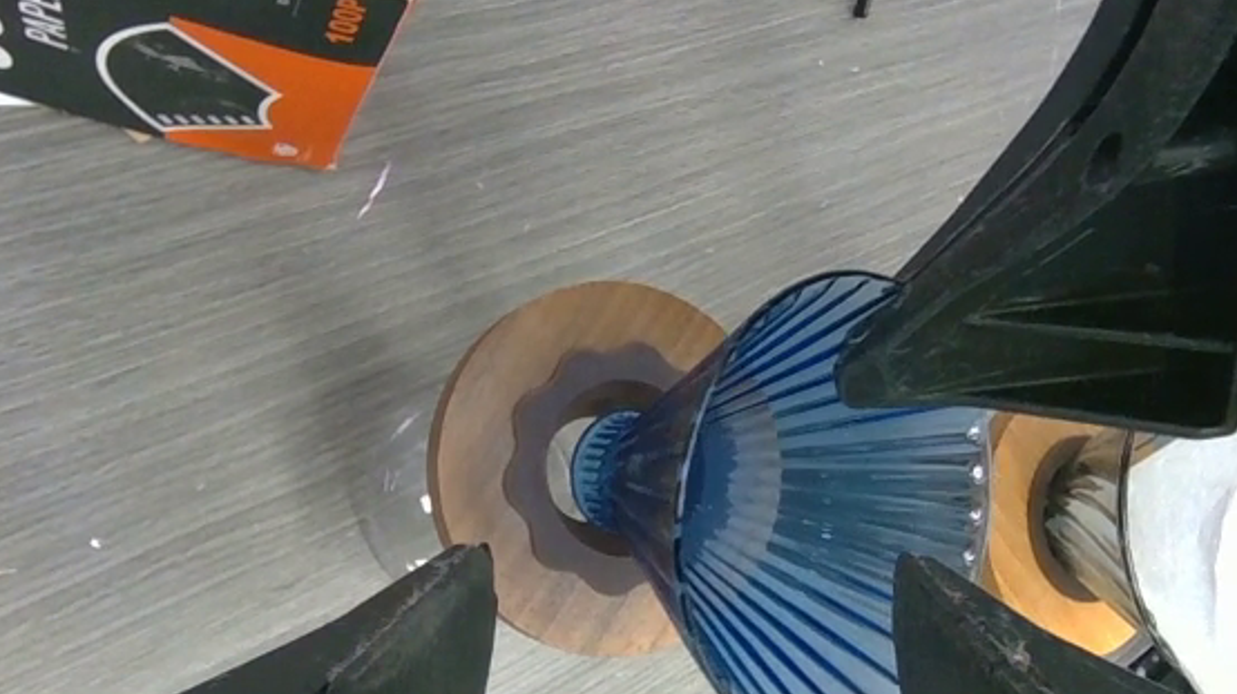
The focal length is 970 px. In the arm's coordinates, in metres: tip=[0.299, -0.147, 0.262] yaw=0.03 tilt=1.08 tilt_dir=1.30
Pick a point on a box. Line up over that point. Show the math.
Box: pixel (215, 52)
Spot straight below the gripper: (376, 566)
Gap right in the image: about -0.069 m
Gap up in the image: about 0.146 m
Image right, in the arm's axes = (cos(yaw), sin(yaw)) = (cos(0.03), sin(0.03)) = (1.000, 0.030)
Image up, in the arm's axes = (-sin(yaw), cos(yaw)) = (-0.030, 1.000)
Move = gap right * image right + gap up * image up = -0.069 * (1.000, 0.030) + 0.146 * (-0.030, 1.000) = (-0.073, 0.144) m
Goal = tip + move = (0.299, -0.147) + (-0.073, 0.144) = (0.226, -0.003) m
Length of the move = sqrt((-0.073)^2 + 0.144^2) = 0.161 m
Lined up before the move (within 0.02 m)? 0.161 >= 0.02, so no
